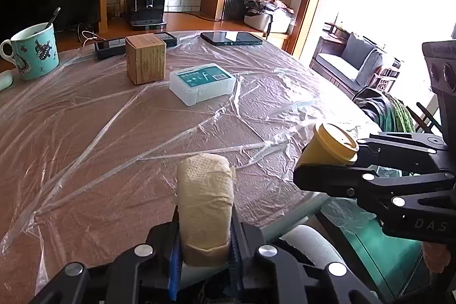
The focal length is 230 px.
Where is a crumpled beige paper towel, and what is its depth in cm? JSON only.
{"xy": [205, 205], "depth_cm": 8.7}
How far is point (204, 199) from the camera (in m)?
0.088
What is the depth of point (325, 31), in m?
2.306
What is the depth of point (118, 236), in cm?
16.6
